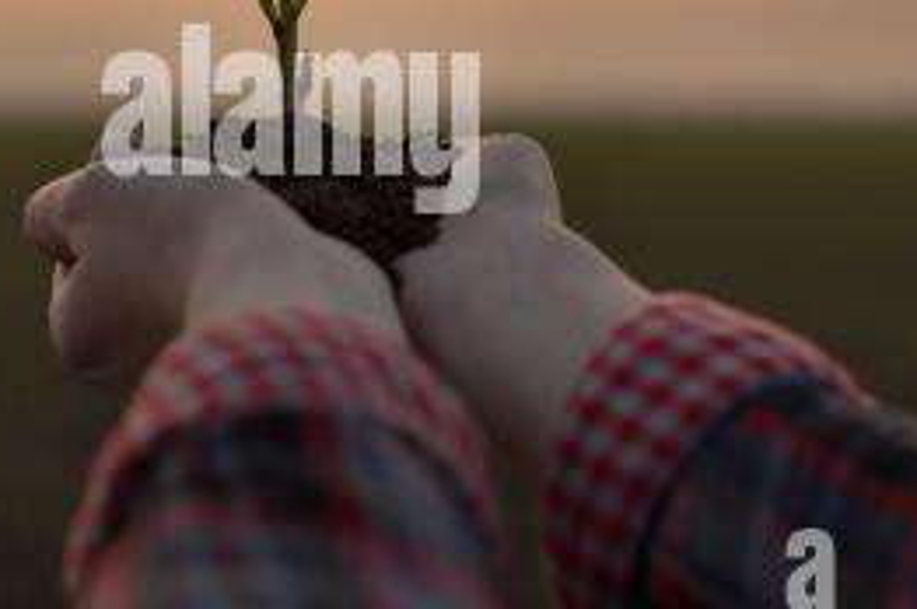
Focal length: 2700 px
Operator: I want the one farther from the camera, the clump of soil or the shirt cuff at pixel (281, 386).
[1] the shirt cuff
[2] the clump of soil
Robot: 2
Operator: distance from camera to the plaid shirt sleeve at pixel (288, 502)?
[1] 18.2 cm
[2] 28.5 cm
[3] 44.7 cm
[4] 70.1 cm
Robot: 4
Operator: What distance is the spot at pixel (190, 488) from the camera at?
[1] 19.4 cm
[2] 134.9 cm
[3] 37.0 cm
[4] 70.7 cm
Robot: 4
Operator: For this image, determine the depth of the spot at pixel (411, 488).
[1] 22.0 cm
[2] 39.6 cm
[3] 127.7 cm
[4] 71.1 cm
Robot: 4
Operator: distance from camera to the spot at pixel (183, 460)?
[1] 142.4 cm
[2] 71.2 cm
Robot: 2
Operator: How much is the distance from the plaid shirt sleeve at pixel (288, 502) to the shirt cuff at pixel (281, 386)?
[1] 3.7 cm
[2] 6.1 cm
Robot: 1
